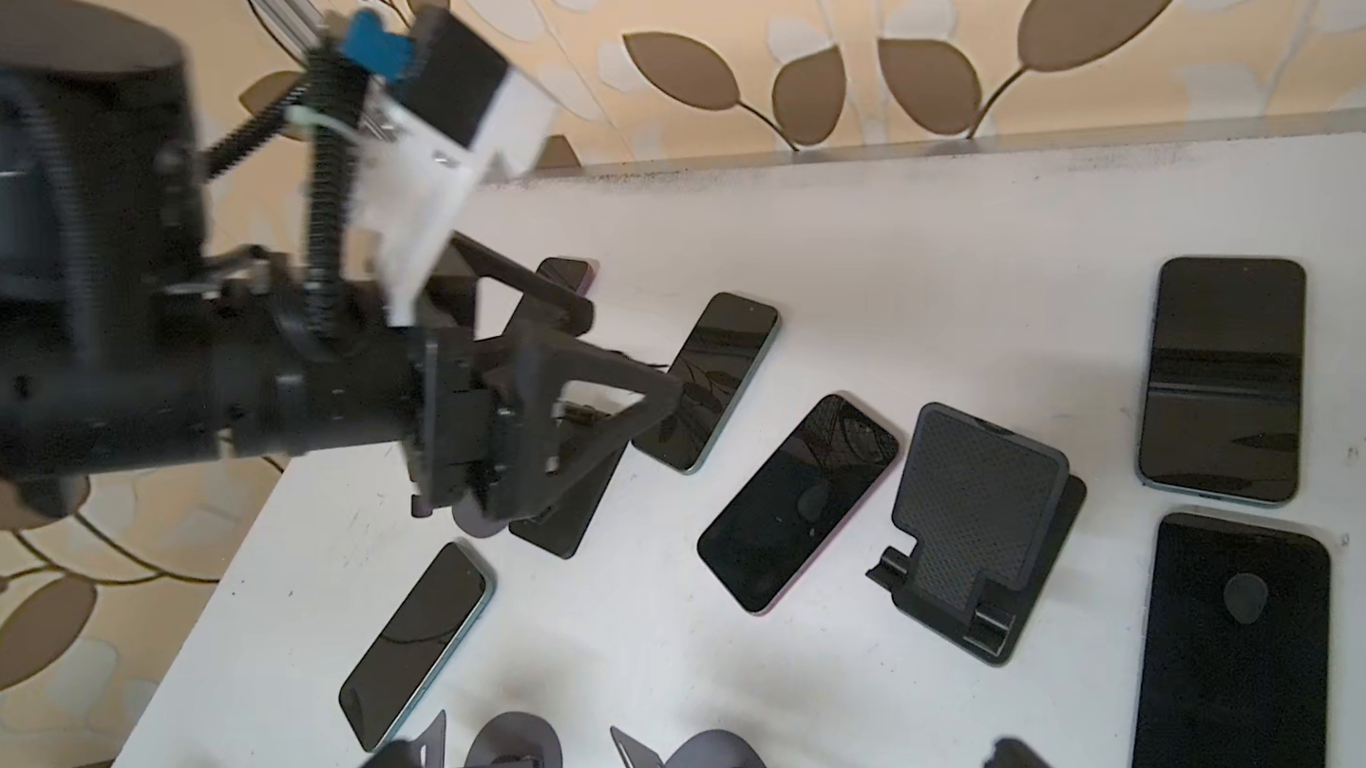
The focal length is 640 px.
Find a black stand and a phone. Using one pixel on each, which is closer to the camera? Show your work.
Black stand: pixel (988, 496), depth ≈ 29.8 cm
Phone: pixel (1223, 393), depth ≈ 36.3 cm
Comparison: 29.8 < 36.3
Closer to the camera: black stand
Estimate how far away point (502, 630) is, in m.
0.494
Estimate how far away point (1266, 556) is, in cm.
32.5
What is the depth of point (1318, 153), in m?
0.409
